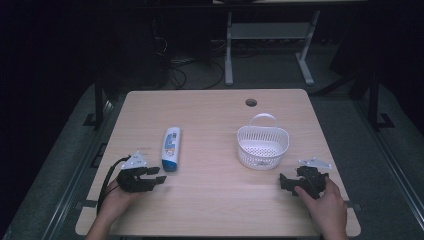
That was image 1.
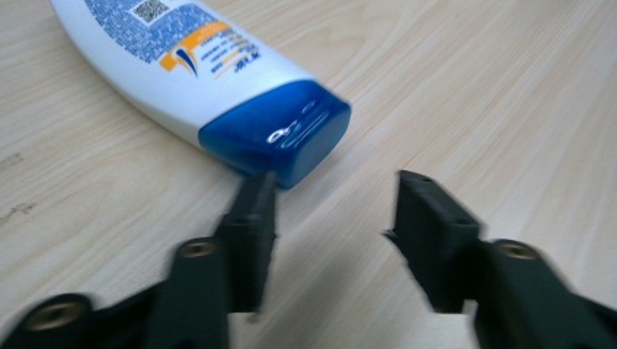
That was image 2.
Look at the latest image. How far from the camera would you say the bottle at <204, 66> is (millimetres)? 127 mm.
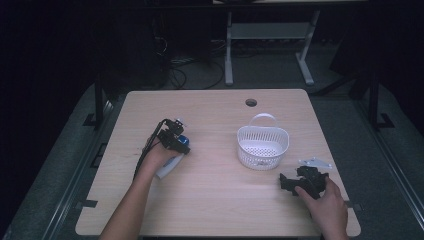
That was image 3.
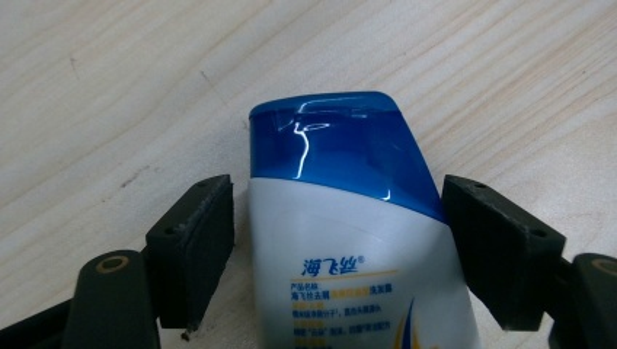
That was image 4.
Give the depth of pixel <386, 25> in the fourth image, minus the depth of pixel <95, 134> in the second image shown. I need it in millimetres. -30 mm.
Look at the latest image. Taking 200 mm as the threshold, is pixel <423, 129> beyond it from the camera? No.
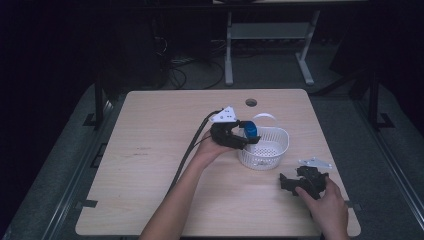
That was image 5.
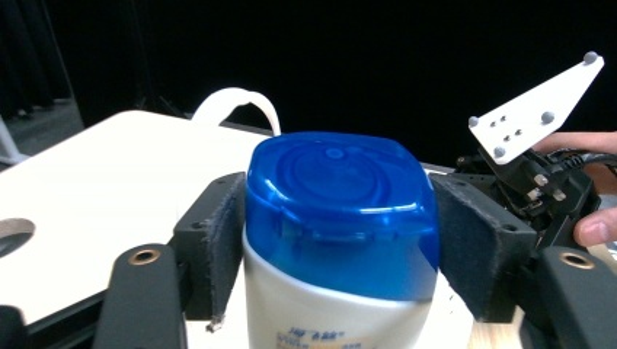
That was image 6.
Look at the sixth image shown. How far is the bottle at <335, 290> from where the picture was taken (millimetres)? 71 mm.
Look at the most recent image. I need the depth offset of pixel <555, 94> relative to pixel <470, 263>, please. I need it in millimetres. 121 mm.
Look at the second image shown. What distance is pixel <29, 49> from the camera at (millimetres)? 171 mm.
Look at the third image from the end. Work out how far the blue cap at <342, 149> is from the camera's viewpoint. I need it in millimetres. 81 mm.
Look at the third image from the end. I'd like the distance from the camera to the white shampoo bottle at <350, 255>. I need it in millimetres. 76 mm.
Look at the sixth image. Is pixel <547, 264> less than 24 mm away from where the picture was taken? No.
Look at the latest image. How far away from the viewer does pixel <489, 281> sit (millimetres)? 70 mm.
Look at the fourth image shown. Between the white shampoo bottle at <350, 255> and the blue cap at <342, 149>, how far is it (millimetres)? 26 mm.
